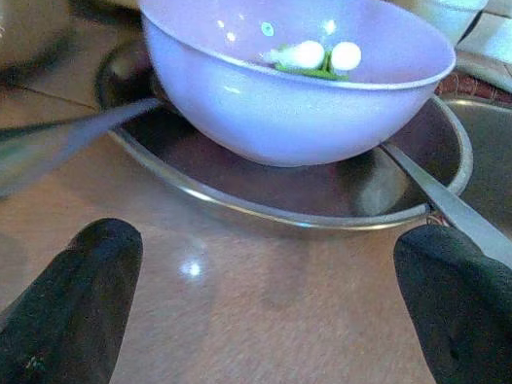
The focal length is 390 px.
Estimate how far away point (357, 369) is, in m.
0.136
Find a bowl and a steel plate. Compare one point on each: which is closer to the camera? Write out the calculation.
Bowl: at (298, 97), depth ≈ 12.7 cm
Steel plate: at (317, 197), depth ≈ 19.1 cm
Depths: 12.7 < 19.1
Closer: bowl
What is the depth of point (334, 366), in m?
0.136
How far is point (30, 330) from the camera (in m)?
0.060
